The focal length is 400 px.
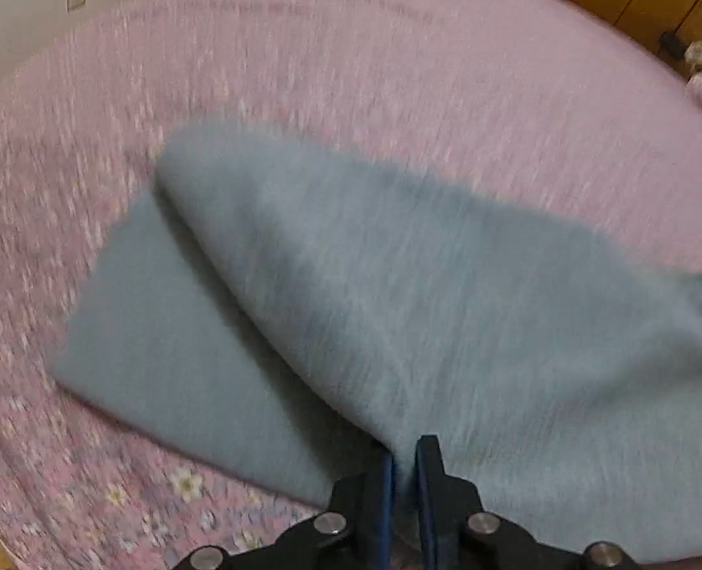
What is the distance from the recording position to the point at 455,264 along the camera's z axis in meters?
0.164

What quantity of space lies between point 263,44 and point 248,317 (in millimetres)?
240

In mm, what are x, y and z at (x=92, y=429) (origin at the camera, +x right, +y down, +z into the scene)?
(-98, 48, 118)

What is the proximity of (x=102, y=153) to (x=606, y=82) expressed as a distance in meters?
0.599

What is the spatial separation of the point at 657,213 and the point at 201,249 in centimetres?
33.7

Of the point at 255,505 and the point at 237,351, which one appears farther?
the point at 237,351

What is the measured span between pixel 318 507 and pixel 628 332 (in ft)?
0.533

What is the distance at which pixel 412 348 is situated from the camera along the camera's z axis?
0.138 metres

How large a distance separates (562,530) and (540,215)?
0.155 meters

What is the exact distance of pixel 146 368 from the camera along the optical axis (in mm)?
128

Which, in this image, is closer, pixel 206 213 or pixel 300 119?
pixel 206 213

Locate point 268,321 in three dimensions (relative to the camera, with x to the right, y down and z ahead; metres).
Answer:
(-0.029, 0.012, 0.136)

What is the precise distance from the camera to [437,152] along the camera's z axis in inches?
8.87

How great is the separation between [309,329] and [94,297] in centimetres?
9.2

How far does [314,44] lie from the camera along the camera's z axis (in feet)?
0.917

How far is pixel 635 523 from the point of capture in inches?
4.44

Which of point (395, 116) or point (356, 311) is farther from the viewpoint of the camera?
point (395, 116)

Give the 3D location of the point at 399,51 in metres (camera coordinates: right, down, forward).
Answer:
(0.035, -0.203, 0.299)

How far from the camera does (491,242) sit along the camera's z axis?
175mm

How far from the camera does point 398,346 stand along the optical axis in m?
0.138

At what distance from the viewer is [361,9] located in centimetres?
35.1
